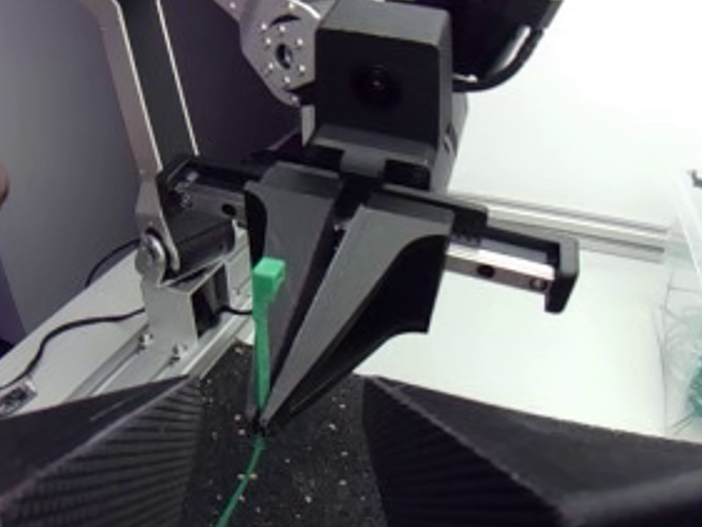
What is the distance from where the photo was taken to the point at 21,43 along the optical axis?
1.250 m

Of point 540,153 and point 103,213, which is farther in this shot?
point 103,213

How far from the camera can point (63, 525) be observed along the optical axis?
61 millimetres

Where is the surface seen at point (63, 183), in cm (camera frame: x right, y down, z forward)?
(-86.1, -23.8, 154.2)

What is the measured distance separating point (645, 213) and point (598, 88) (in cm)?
18.9

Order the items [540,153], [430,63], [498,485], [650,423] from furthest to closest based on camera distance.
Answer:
[540,153], [650,423], [430,63], [498,485]

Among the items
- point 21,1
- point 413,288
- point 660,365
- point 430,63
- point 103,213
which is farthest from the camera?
point 103,213

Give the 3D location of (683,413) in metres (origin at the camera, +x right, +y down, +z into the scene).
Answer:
(0.298, 0.134, 0.431)

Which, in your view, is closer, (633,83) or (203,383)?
(203,383)

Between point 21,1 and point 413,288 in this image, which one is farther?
point 21,1

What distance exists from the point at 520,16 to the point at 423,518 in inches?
8.07

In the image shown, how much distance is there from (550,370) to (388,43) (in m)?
0.442

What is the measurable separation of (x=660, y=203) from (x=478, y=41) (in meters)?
0.608

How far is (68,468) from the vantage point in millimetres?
63

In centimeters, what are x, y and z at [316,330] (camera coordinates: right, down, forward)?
(-1.0, 1.9, 15.8)

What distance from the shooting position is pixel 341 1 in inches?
7.24

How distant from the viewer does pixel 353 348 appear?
0.175 meters

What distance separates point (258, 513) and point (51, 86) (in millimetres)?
1445

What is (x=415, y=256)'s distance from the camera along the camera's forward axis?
0.608 ft

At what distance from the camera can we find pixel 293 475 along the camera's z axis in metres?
0.416

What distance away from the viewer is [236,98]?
2.083 meters

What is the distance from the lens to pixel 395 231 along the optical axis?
176 mm

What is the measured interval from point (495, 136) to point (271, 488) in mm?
557
